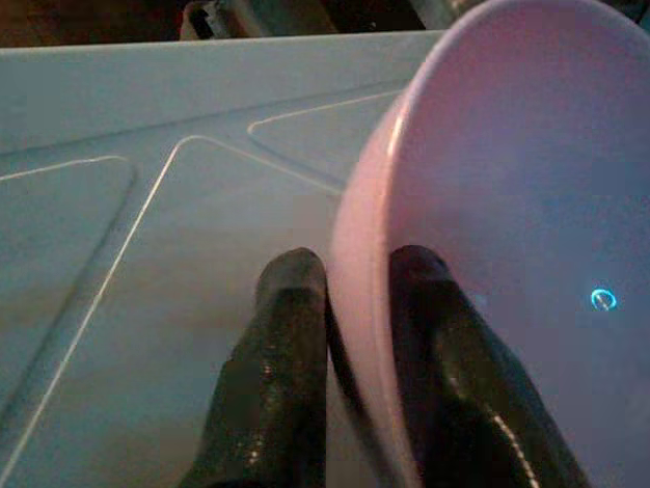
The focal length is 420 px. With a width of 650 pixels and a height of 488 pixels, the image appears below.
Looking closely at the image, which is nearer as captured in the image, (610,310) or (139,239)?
(139,239)

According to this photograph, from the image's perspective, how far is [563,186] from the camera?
0.14m

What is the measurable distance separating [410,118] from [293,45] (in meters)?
0.08

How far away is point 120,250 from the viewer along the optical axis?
3.61 inches

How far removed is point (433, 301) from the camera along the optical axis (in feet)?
0.22

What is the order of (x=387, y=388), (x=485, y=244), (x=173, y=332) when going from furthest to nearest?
1. (x=485, y=244)
2. (x=173, y=332)
3. (x=387, y=388)

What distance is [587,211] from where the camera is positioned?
0.475ft

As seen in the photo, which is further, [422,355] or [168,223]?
[168,223]

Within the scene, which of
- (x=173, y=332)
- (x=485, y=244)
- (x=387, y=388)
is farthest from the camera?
(x=485, y=244)

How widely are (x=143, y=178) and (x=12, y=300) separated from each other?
0.04 meters

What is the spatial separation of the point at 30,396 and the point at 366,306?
0.208ft

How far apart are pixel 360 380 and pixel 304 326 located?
0.01 m

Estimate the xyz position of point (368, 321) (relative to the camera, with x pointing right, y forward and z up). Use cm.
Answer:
(0.7, 6.6, -1.2)

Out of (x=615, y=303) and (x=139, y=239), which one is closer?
(x=139, y=239)

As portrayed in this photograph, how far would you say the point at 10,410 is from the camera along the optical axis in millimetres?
74

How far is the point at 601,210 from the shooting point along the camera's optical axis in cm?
14.5

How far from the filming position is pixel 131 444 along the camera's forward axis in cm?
8.0

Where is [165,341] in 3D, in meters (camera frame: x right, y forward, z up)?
(-0.033, 0.087, -0.020)

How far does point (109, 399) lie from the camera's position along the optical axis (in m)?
0.08

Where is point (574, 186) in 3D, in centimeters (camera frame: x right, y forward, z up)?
(8.5, 14.1, 2.0)

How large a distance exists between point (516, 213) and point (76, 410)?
0.435 ft

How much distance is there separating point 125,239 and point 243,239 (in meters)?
0.03

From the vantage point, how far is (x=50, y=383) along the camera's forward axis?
0.258 feet
